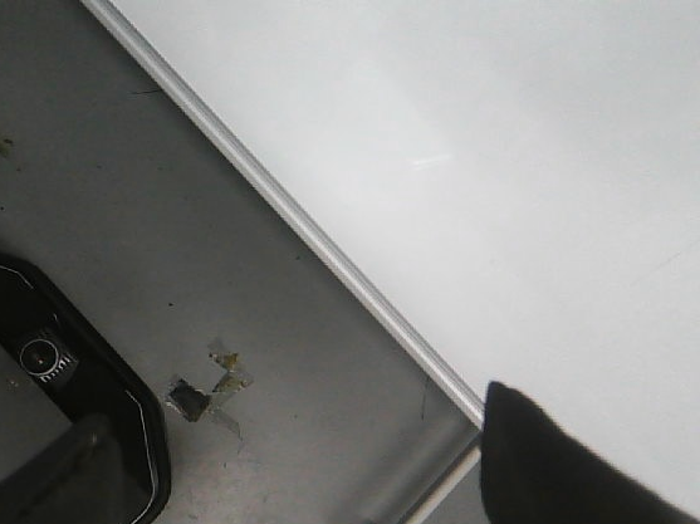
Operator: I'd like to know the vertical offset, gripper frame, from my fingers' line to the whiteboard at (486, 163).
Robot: 1.8 cm up
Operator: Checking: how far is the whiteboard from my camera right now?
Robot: Approx. 31.8 cm
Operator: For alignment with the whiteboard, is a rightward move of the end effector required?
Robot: Yes
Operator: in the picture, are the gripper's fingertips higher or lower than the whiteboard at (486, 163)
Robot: Lower
